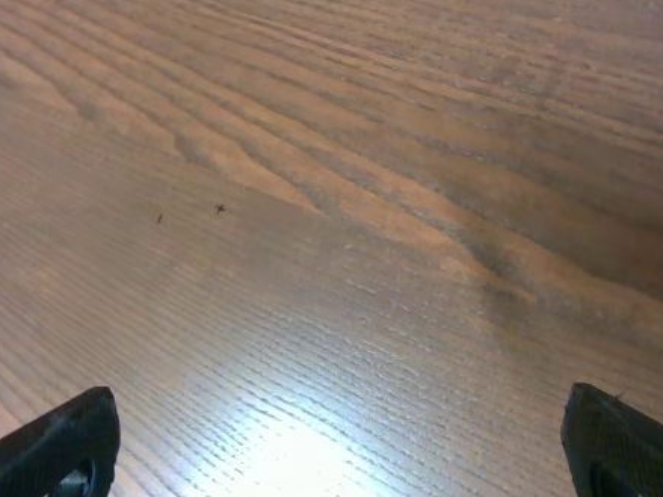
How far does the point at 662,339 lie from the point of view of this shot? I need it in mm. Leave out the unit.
192
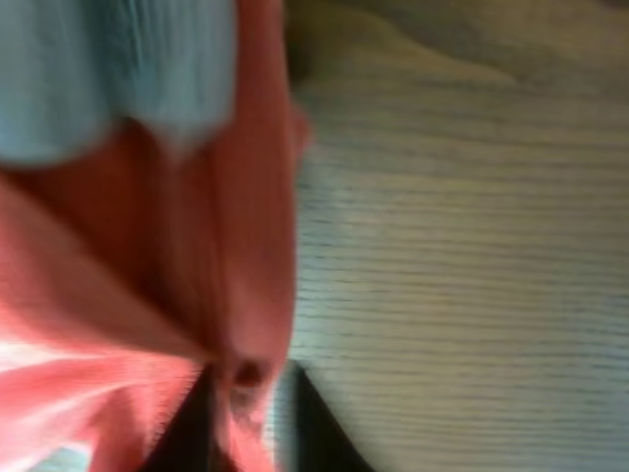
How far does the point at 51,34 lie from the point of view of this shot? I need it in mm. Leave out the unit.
97
